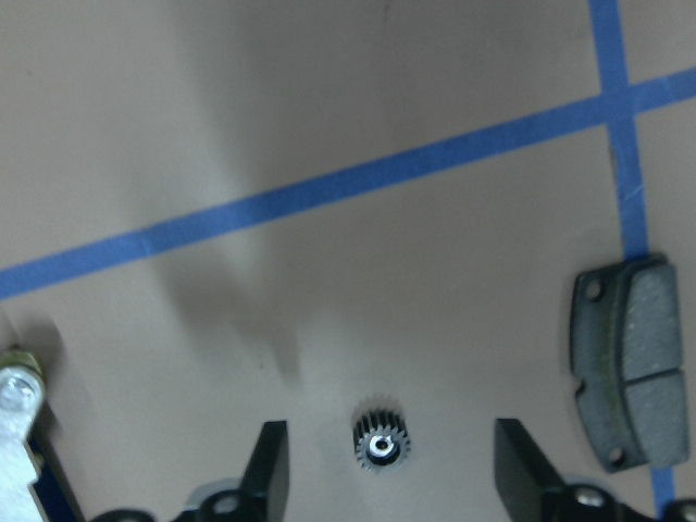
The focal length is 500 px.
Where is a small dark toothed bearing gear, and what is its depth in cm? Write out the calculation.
Position in the image: (381, 435)
Opposite edges: (372, 410), (388, 466)
Apparent span = √((388 − 372)² + (466 − 410)²) = 58 px
Real span ≈ 2.5 cm
Distance from the camera = focal length × real span / apparent span = 500 × 2.5 / 58 = 21.6 cm
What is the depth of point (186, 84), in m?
0.183
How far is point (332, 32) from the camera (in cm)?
18.1
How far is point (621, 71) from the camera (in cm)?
18.9
